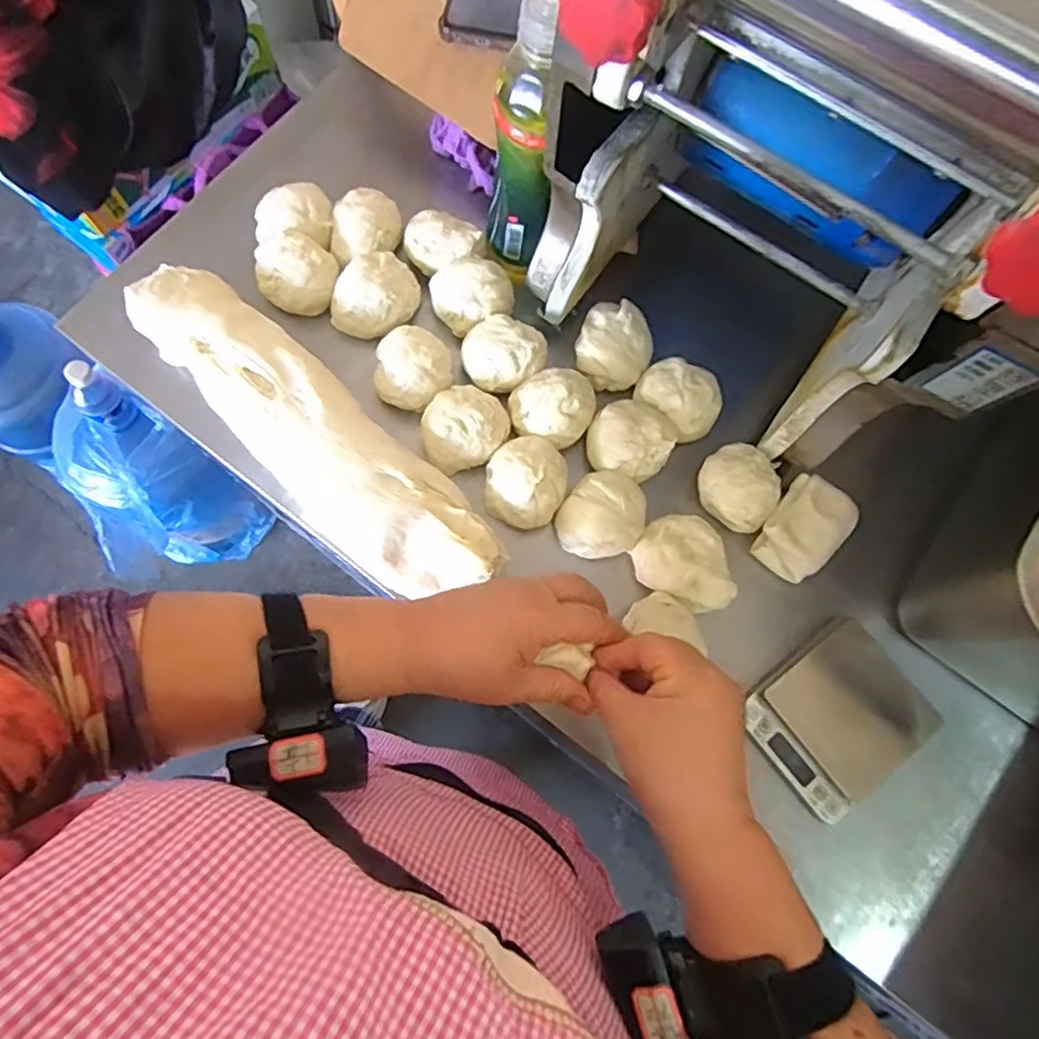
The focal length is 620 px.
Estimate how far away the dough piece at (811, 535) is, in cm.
50.2
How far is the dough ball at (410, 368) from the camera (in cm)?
53.5
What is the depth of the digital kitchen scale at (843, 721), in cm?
47.6
